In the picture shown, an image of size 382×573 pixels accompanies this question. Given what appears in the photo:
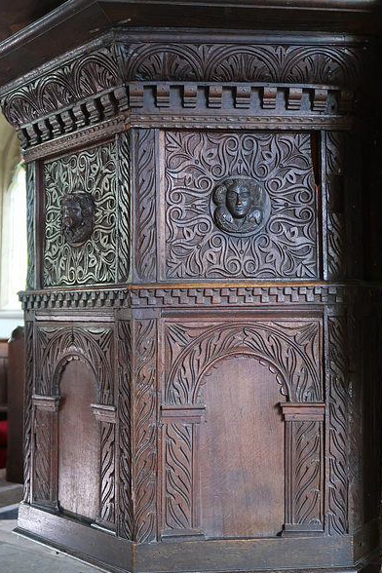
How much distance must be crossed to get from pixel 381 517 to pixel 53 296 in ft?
3.83

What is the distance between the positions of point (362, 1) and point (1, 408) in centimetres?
537

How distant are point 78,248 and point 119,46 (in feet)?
1.93

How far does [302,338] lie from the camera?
165 cm

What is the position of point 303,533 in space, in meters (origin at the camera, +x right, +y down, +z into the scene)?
(0.30, 0.66, 1.62)

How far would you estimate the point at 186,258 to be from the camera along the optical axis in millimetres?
1648

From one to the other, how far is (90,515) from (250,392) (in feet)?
1.94

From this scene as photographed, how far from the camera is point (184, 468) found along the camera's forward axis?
1609mm

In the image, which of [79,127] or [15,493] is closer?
[79,127]

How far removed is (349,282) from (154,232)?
1.79ft

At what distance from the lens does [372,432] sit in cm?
172

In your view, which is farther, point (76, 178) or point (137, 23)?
point (76, 178)

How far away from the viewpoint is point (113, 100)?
168 cm

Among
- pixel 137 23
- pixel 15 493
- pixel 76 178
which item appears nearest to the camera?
pixel 137 23

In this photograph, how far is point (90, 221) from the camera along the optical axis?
1.80 metres

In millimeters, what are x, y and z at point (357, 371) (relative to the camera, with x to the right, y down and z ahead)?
(458, 235, 1679)

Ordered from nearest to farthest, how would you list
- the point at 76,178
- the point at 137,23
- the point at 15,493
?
the point at 137,23
the point at 76,178
the point at 15,493

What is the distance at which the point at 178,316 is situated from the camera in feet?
5.32

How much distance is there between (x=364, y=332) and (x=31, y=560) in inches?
119

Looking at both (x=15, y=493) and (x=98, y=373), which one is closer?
(x=98, y=373)

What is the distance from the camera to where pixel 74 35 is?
1629mm

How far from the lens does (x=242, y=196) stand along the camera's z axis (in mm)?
1648

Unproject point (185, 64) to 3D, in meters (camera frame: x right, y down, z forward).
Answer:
(-0.01, -0.58, 1.60)
